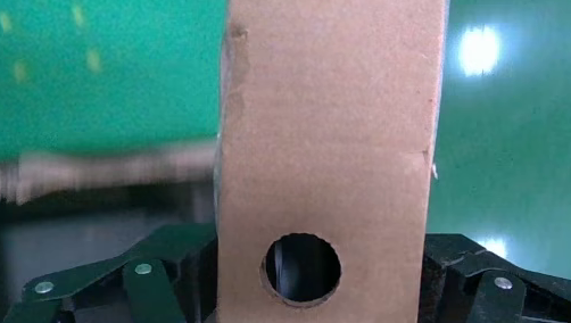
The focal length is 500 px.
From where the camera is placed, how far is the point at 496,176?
72.3 centimetres

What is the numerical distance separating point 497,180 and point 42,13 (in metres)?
0.629

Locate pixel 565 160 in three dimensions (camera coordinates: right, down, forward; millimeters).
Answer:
(416, 0, 746)

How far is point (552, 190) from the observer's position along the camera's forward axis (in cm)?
74.4

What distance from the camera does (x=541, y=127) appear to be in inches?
28.95

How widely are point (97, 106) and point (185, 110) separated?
0.332 ft

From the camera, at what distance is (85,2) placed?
0.558 m

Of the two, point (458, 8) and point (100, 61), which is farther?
point (458, 8)

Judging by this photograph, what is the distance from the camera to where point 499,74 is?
718mm

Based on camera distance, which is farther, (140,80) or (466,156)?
(466,156)

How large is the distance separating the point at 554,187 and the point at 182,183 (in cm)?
54.4

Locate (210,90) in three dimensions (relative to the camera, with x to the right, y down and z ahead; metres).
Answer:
(-0.091, -0.086, 0.607)

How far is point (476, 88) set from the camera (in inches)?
28.03

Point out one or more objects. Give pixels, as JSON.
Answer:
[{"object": "cardboard box", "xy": [324, 119]}]

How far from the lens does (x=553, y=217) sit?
74.6 centimetres

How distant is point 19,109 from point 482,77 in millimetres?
598

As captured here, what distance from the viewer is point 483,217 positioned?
72.2cm
